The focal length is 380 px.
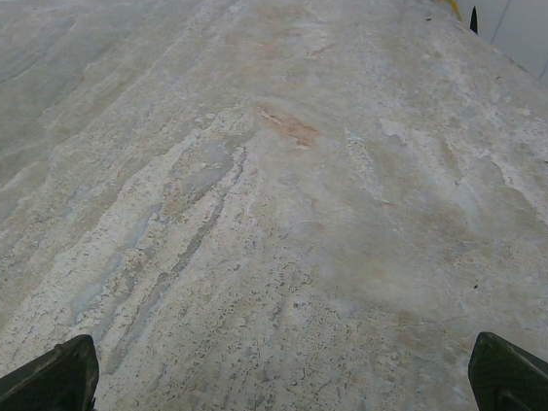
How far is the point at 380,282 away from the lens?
0.152 m

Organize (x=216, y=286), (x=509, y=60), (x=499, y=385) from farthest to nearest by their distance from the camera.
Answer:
(x=509, y=60) → (x=216, y=286) → (x=499, y=385)

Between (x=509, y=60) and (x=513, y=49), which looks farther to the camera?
(x=513, y=49)

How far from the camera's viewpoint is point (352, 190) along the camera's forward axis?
18.9 centimetres

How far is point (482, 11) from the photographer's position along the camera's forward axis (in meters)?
0.407

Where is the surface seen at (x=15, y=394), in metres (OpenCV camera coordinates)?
(-0.046, 0.034, 0.066)

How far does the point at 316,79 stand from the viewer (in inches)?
10.61

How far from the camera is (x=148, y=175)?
20.2cm

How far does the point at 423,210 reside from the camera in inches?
7.05

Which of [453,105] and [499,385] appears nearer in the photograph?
[499,385]

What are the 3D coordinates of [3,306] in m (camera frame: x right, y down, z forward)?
(-0.107, 0.040, 0.149)

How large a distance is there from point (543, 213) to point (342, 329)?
116 millimetres

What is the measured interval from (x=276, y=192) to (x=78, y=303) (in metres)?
0.100

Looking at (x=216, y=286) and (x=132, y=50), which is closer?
(x=216, y=286)

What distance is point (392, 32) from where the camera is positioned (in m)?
0.324

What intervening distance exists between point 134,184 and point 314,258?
0.102 meters

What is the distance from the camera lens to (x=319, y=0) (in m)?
0.384

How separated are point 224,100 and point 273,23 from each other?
0.134m

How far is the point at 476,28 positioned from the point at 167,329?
1.487 feet

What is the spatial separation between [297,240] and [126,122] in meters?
0.141

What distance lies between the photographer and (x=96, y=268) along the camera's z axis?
160 millimetres

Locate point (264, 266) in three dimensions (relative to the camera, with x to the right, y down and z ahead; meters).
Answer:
(-0.004, 0.026, 0.159)

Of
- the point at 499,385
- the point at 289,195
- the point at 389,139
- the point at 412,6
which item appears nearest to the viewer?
the point at 499,385
